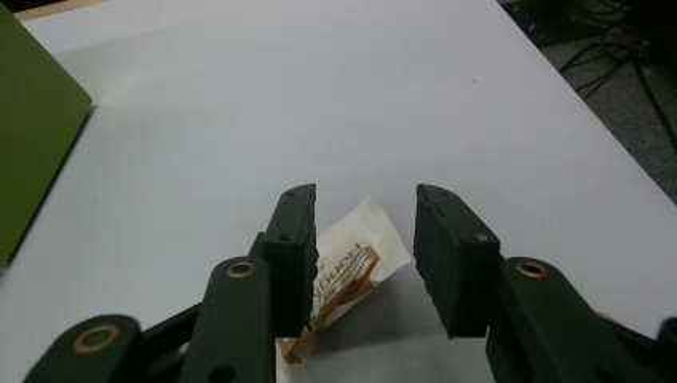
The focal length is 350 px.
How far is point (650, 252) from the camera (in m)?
0.117
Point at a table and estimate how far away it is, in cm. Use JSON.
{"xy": [446, 96], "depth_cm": 17.9}
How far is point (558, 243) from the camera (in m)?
0.125
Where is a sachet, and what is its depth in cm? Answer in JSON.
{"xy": [348, 264], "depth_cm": 11.7}
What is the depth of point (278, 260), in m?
0.074
